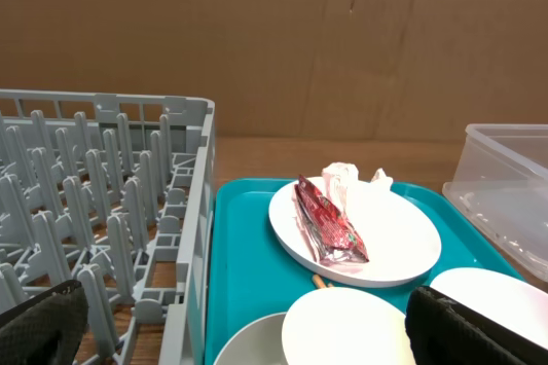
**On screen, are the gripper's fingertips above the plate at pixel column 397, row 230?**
No.

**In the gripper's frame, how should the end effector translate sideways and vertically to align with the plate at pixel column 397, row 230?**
176 millimetres right, 155 millimetres down.

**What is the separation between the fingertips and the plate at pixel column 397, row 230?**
About 349 millimetres.

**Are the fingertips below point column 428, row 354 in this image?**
No.

